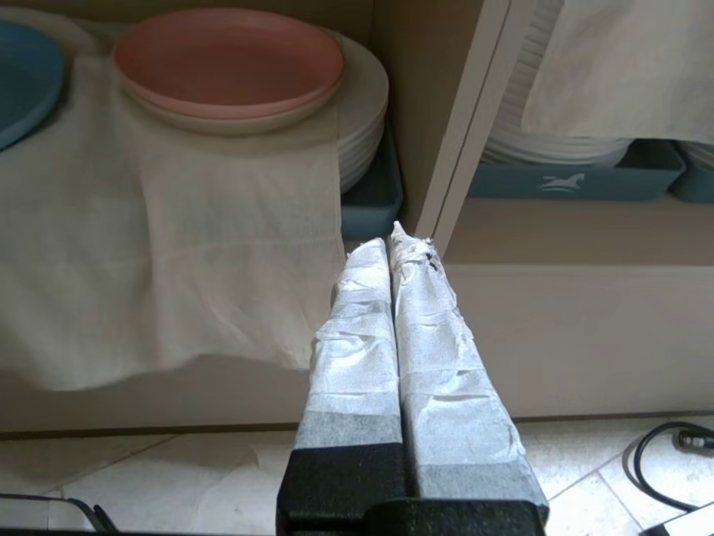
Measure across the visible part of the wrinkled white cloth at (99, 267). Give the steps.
Real size ≈ 29.0 cm
Endpoints: (99, 57), (99, 384)
Size in pixels = 384 - 57 = 327 px
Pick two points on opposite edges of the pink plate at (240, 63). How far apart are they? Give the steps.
Real size ≈ 17.9 cm
Endpoints: (116, 63), (342, 63)
Size in pixels = 342 - 116 = 226 px
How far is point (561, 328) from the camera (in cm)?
50.7
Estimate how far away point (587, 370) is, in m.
0.598
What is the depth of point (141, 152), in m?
0.364
